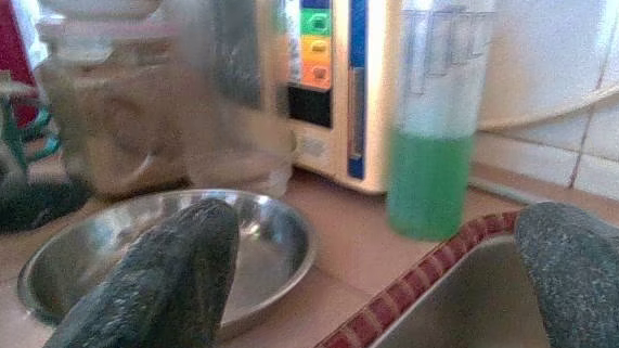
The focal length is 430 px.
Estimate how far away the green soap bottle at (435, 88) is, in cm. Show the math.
Physical size ≈ 5.4 cm
Opposite edges: (399, 86), (482, 92)
Size in pixels = √((482 − 399)² + (92 − 86)²) = 83 px
Depth = focal length × physical size ÷ size in pixels = 430 × 5.4 ÷ 83 = 28.0 cm
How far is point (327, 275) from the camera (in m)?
0.277
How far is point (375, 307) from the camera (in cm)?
25.3
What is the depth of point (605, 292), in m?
0.068
